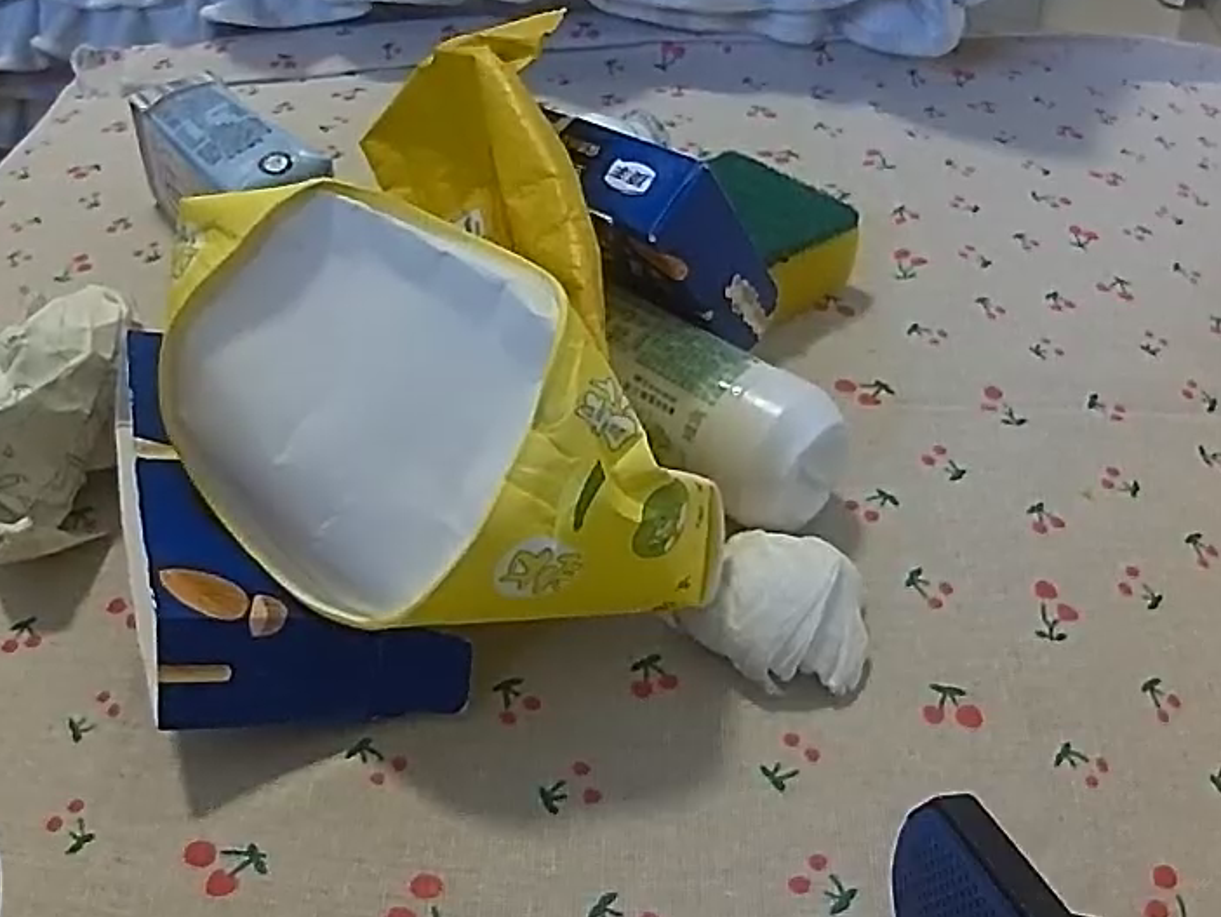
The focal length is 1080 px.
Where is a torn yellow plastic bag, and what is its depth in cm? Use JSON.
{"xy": [392, 404], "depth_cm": 20.0}
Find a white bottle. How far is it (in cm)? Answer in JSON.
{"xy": [720, 413], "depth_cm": 24.6}
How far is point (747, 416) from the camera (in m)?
0.24
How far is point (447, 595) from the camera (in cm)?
19.1
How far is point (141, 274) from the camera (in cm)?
37.6
